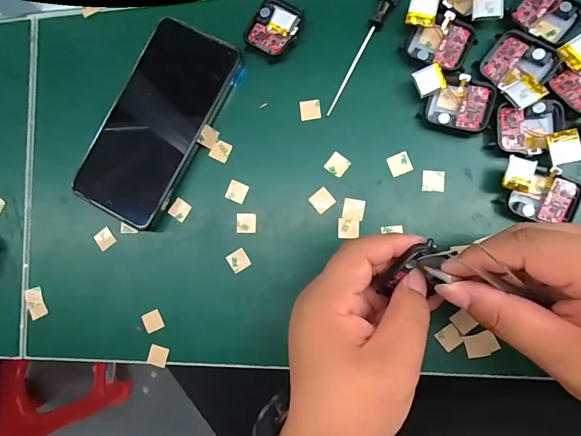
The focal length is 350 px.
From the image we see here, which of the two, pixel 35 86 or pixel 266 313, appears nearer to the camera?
pixel 266 313

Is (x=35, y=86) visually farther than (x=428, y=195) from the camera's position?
Yes

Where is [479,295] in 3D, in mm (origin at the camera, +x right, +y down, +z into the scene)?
(102, 42, 195)

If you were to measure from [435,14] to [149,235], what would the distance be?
27.3 cm

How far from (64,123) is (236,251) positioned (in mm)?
199

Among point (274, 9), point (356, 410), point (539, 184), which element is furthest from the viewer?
point (274, 9)

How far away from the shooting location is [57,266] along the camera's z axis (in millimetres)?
291

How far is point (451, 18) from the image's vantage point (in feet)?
0.849

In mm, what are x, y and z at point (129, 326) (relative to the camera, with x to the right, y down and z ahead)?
(-131, 88, 277)

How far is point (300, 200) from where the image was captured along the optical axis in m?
0.272

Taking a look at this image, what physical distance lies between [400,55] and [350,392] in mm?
235

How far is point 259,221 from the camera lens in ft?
0.901

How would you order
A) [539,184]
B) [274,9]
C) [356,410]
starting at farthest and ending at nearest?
[274,9] → [539,184] → [356,410]

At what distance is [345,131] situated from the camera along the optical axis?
272 mm

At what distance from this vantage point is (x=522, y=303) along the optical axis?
18.5 cm

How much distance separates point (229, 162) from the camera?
11.05 inches

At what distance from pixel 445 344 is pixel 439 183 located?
0.116m

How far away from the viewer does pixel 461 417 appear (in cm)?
23.4

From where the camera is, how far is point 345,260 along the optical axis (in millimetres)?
207

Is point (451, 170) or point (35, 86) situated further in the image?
point (35, 86)

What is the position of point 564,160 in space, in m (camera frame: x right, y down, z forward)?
(0.182, -0.038, 0.243)

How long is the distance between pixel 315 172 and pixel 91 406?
0.930 metres

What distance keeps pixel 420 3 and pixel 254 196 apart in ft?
0.604
